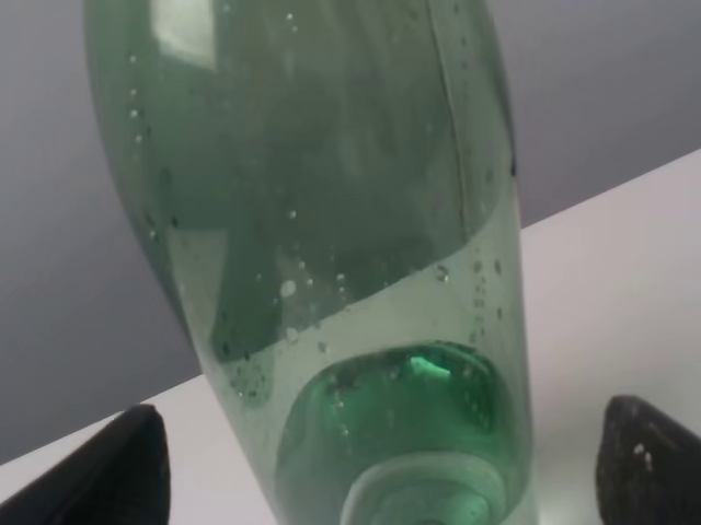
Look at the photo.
Along the camera's viewing axis, the spot at pixel (627, 366) is 0.256 m out.
The z-distance from the camera to the spot at pixel (191, 381) is 0.308 m.
The distance from the camera to the spot at pixel (624, 380) exceeds that to the spot at pixel (92, 465) by 0.164 m.
From where the picture was taken, the spot at pixel (676, 406) is about 0.235 m away.
The real-world distance between the spot at pixel (594, 380) and the spot at pixel (624, 380) is approximately 0.011 m.
The spot at pixel (594, 380) lies at roughly 0.254 m from the camera.
